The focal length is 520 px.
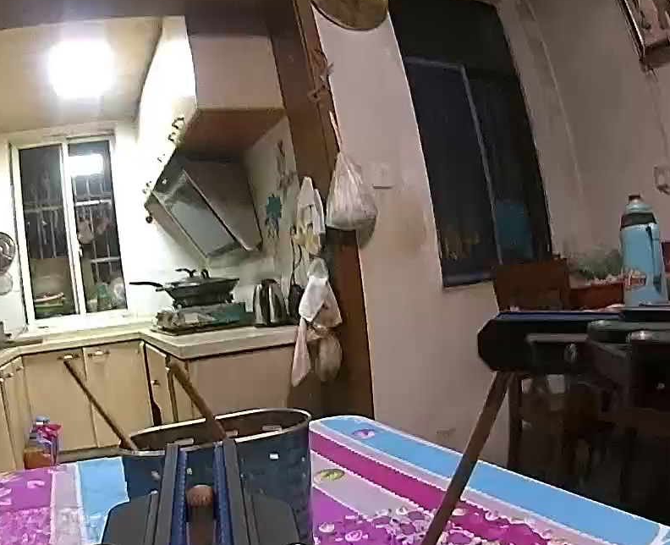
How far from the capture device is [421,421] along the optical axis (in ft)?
6.084

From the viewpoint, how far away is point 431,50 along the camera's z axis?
2.153 metres

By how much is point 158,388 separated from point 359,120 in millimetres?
1681

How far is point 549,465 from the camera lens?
1880mm

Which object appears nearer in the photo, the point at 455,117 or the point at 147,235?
the point at 455,117

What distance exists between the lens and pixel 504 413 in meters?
2.066

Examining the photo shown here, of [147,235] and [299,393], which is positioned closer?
[299,393]

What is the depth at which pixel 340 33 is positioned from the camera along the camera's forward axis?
183.4 centimetres

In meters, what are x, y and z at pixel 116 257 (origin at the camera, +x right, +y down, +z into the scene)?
(-1.585, -0.124, 3.575)

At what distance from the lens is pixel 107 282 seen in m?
3.537

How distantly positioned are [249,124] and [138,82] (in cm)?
129.9

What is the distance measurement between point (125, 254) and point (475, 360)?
2.611 metres

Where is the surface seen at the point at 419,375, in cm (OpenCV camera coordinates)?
(31.4, 36.1, 185.7)

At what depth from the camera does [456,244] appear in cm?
206.6

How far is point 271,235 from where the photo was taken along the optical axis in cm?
243.2

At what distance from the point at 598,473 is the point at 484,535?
1938mm

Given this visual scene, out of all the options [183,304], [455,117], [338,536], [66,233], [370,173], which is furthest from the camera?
[66,233]

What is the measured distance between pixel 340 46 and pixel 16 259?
269.9 cm

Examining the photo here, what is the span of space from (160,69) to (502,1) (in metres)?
1.828

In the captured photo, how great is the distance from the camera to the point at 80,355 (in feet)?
9.510

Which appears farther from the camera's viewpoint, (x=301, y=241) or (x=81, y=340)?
(x=81, y=340)

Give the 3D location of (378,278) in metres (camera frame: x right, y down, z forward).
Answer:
(0.151, 0.017, 1.797)

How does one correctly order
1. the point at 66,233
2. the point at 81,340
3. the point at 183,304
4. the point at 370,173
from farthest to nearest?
the point at 66,233
the point at 81,340
the point at 183,304
the point at 370,173
